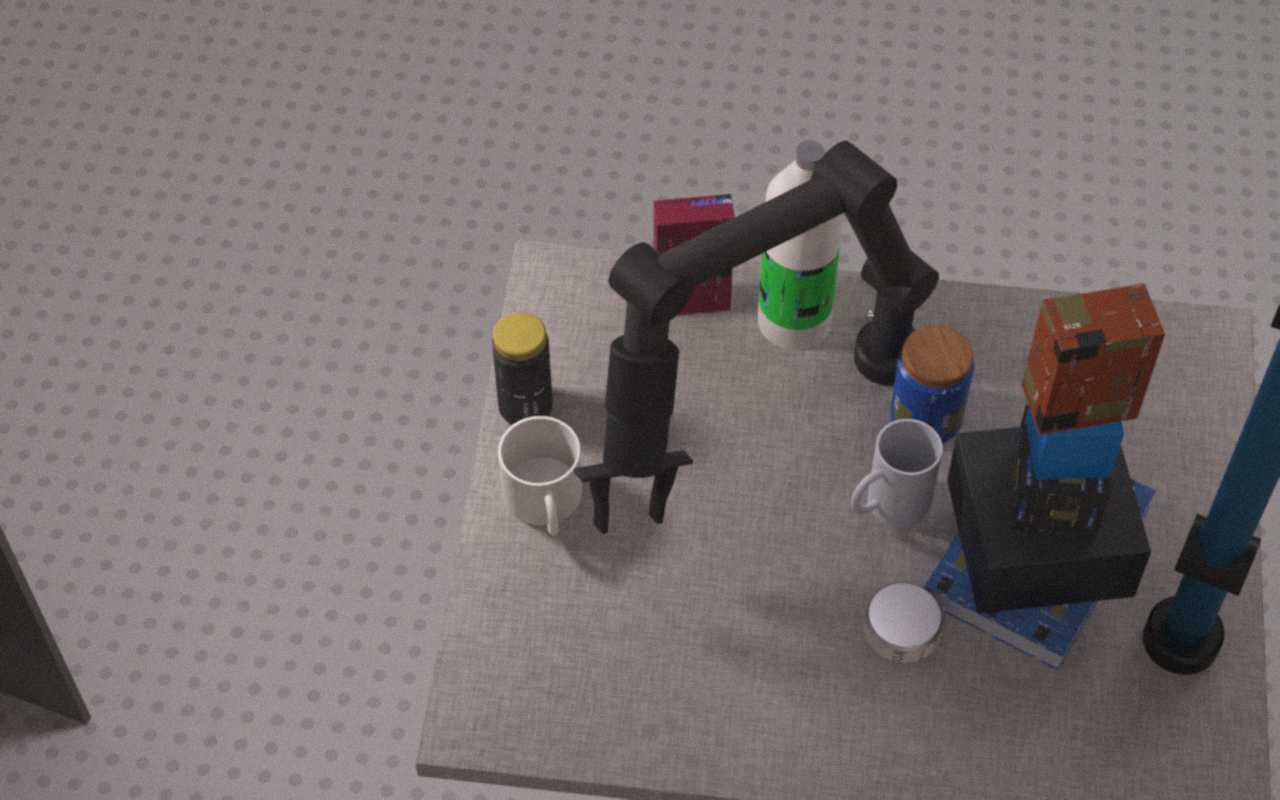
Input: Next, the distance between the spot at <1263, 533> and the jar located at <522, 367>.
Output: Approximately 156 centimeters.
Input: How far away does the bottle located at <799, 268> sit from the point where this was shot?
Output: Approximately 251 centimeters.
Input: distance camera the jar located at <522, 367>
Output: Approximately 248 centimeters.
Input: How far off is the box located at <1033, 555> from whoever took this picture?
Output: Approximately 234 centimeters.
